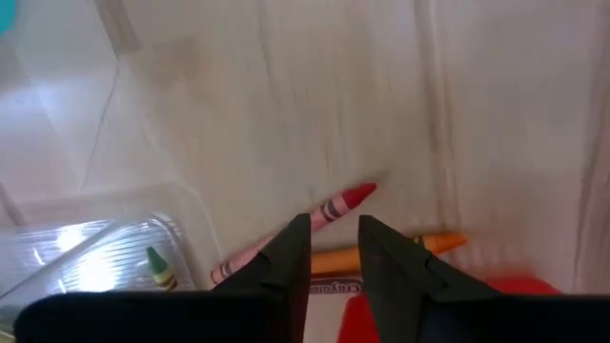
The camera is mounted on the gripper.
Prompt: An arrow drawn on the photo from the pink crayon at 348,199 to the yellow-green crayon at 162,272 points which way horizontally, left or right?
Response: left

Prompt: Suppose the frame gets spun around a half turn. Would the yellow-green crayon at 162,272 then be to the left or right of the pink crayon at 348,199?
Response: right

Prompt: With a gradient filter shading the lower part of the frame, which of the yellow-green crayon at 162,272 or the pink crayon at 348,199 receives heavier shading?
Response: the yellow-green crayon

Prompt: If you convert top-origin pixel y to y-up coordinates using y' = height - y, which has the larger y', the yellow-green crayon at 162,272 or the pink crayon at 348,199?
Response: the pink crayon

